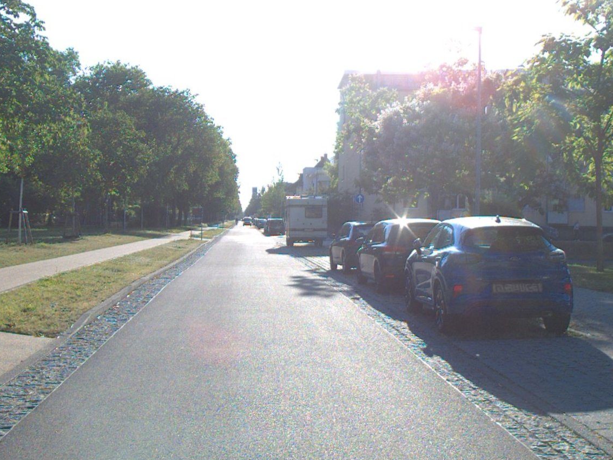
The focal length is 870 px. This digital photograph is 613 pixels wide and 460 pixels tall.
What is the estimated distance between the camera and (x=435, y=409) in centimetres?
731

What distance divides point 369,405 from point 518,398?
151 centimetres

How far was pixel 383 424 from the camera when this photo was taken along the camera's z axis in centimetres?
677

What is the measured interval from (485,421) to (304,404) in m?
1.47

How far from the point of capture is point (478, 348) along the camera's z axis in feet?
35.5

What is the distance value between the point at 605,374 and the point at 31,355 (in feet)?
20.1

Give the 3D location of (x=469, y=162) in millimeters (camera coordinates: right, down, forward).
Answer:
(5443, -2159, 29417)

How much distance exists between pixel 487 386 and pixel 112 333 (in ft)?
17.6

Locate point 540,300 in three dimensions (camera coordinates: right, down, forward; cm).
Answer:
(306, 88, 1159)

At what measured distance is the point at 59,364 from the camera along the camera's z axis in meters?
9.19

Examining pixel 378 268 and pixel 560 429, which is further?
pixel 378 268

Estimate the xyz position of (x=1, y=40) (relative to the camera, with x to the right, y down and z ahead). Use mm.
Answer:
(-8374, -4961, 23589)

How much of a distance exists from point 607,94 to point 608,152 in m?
3.80

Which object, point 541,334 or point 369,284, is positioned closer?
point 541,334

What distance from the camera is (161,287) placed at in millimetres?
18583

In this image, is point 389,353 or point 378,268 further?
point 378,268

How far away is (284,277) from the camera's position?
73.8ft

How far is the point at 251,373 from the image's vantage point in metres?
8.53

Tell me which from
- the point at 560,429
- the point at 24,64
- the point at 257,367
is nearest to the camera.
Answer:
the point at 560,429

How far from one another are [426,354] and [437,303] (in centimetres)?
238

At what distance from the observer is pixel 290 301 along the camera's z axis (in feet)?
52.2

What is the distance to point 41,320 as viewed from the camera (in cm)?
1235

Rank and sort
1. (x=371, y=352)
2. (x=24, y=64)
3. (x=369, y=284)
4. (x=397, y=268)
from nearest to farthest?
(x=371, y=352) → (x=397, y=268) → (x=369, y=284) → (x=24, y=64)
